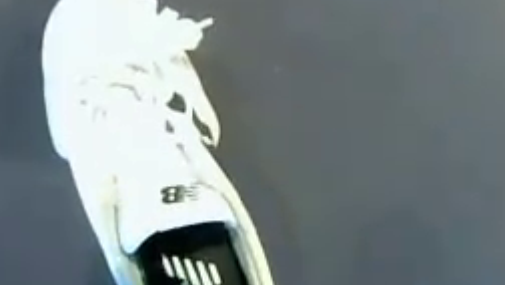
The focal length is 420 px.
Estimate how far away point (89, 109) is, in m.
0.210
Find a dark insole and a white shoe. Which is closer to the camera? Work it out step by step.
Dark insole: pixel (195, 281), depth ≈ 24.5 cm
White shoe: pixel (133, 123), depth ≈ 20.6 cm
Comparison: 20.6 < 24.5
Answer: white shoe
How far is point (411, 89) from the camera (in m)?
0.366
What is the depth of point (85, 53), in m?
0.227
